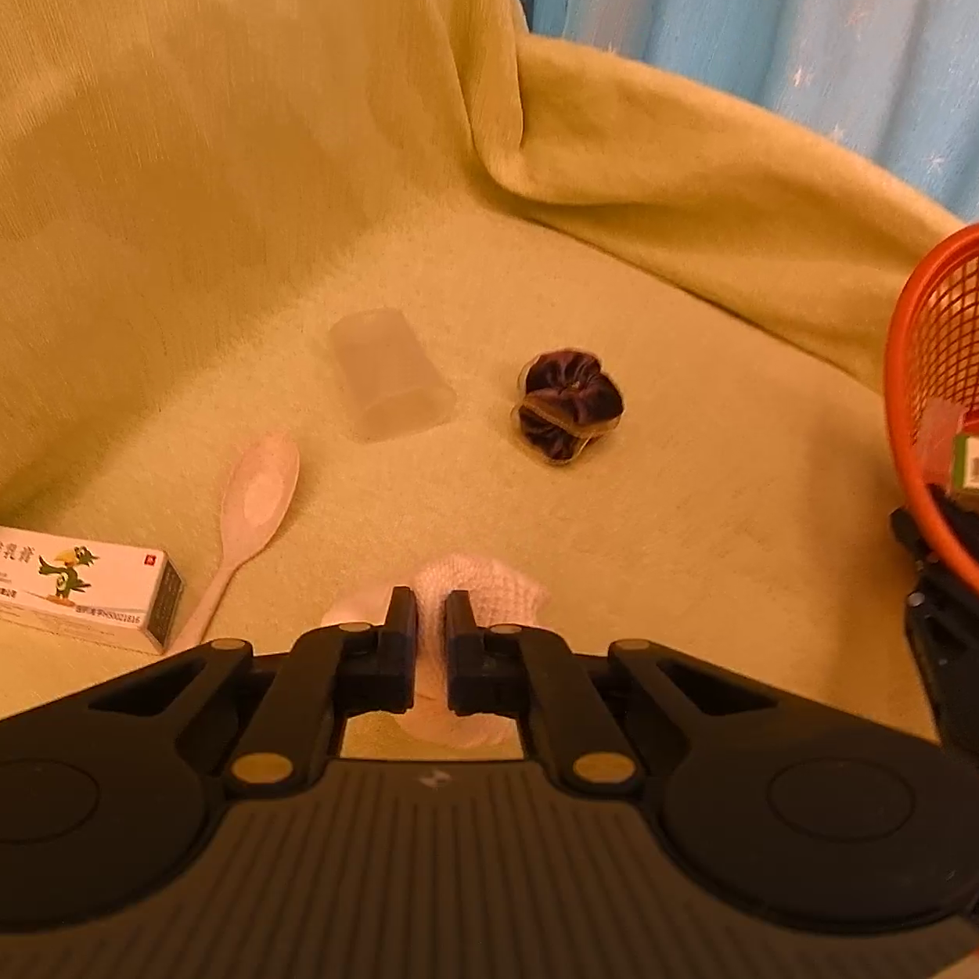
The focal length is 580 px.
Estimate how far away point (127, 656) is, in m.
0.22
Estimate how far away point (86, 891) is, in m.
0.04
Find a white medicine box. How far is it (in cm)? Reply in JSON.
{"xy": [67, 584], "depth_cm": 20.9}
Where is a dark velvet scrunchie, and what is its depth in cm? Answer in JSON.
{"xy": [568, 412], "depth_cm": 28.8}
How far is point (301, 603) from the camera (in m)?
0.24
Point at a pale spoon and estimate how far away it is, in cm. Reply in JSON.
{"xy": [259, 509], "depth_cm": 26.2}
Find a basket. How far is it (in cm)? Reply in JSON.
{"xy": [920, 400], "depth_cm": 25.1}
